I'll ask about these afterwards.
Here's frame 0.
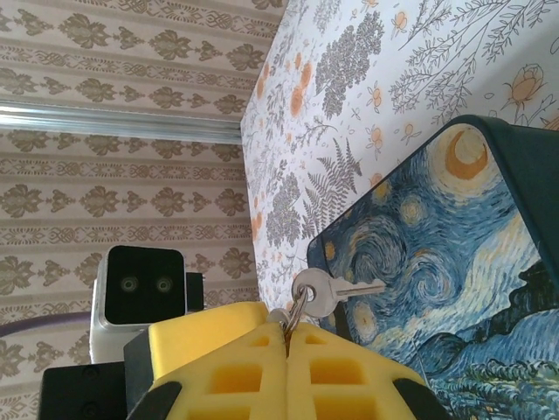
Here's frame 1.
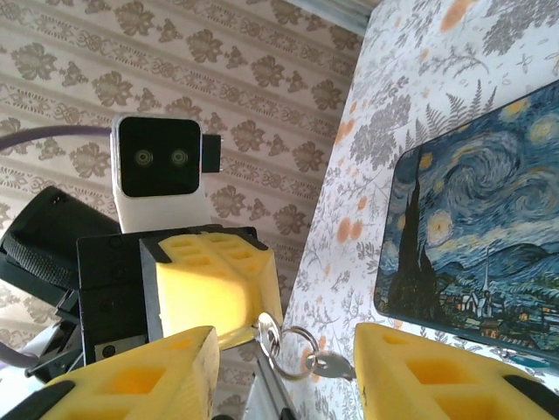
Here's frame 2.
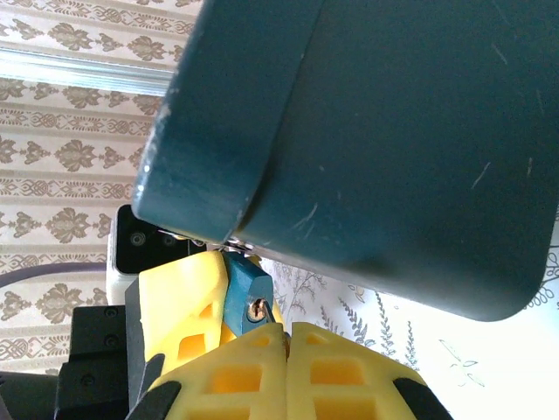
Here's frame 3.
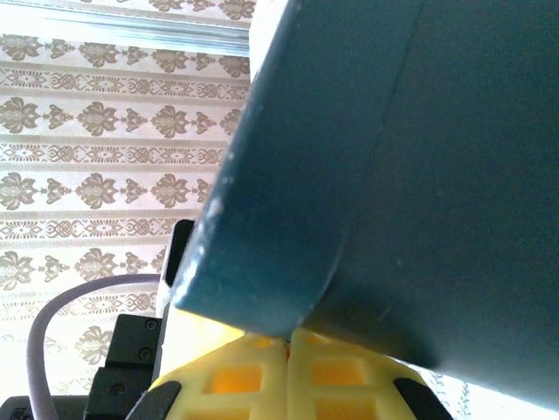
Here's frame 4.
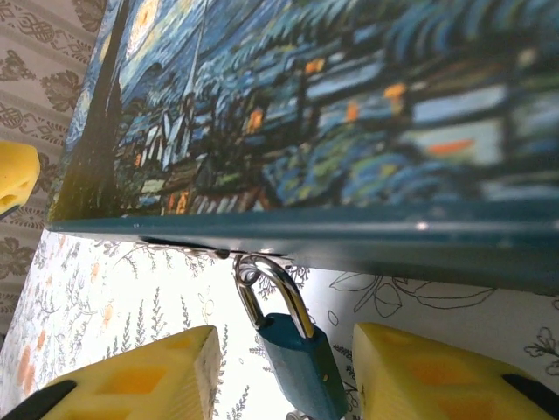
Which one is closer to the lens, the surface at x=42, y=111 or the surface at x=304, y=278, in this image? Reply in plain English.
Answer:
Of the surface at x=42, y=111 and the surface at x=304, y=278, the camera is closer to the surface at x=304, y=278.
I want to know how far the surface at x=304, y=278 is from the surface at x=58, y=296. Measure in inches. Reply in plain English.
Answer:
The Euclidean distance from the surface at x=304, y=278 to the surface at x=58, y=296 measures 13.0 inches.
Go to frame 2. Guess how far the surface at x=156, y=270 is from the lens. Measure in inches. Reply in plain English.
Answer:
The estimated depth of the surface at x=156, y=270 from the camera is 5.1 inches.
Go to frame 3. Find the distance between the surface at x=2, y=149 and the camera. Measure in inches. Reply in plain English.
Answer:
The distance from the camera to the surface at x=2, y=149 is 24.1 inches.
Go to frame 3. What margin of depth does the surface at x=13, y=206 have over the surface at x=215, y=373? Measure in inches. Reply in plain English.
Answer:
The surface at x=13, y=206 is more remote from the camera than the surface at x=215, y=373 by 21.2 inches.
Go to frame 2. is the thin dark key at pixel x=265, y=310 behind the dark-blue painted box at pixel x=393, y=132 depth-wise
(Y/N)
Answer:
Y.
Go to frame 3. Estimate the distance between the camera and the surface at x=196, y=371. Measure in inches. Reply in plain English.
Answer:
From the lens, the surface at x=196, y=371 is about 2.6 inches away.
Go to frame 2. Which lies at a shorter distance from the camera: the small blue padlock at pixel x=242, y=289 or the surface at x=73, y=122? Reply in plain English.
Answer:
Comparing how far the small blue padlock at pixel x=242, y=289 and the surface at x=73, y=122 are from the camera, the nearer is the small blue padlock at pixel x=242, y=289.
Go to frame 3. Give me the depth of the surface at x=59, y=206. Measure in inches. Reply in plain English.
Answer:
The camera is separated from the surface at x=59, y=206 by 24.6 inches.
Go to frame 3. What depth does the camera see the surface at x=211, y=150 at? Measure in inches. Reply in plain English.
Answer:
The photo places the surface at x=211, y=150 at a depth of 27.9 inches.
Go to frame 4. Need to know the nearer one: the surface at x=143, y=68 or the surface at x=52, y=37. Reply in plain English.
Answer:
In the comparison between the surface at x=143, y=68 and the surface at x=52, y=37, the closer to the camera is the surface at x=143, y=68.
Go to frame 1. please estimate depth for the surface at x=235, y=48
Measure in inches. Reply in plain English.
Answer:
The distance from the camera to the surface at x=235, y=48 is 27.3 inches.
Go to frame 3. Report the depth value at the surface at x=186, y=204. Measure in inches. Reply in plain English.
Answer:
The surface at x=186, y=204 appears at a camera distance of 26.9 inches.
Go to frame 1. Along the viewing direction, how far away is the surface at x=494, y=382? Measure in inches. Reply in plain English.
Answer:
Looking through the camera, the surface at x=494, y=382 is about 2.4 inches away.
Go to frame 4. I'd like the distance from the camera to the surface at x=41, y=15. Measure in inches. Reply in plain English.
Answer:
The camera's distance to the surface at x=41, y=15 comes out to 20.4 inches.
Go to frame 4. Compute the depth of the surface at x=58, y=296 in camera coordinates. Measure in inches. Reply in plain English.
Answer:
The distance from the camera to the surface at x=58, y=296 is 13.6 inches.
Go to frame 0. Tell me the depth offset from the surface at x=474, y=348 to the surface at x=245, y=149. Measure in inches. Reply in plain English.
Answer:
Taking the surface at x=474, y=348 as the reference, the surface at x=245, y=149 is farther away by 23.4 inches.
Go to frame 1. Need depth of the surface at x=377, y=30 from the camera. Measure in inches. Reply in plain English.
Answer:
The z-distance from the camera to the surface at x=377, y=30 is 24.1 inches.
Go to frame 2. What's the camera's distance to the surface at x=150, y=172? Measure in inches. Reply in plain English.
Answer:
Measured from the camera, the surface at x=150, y=172 is 1.8 inches away.
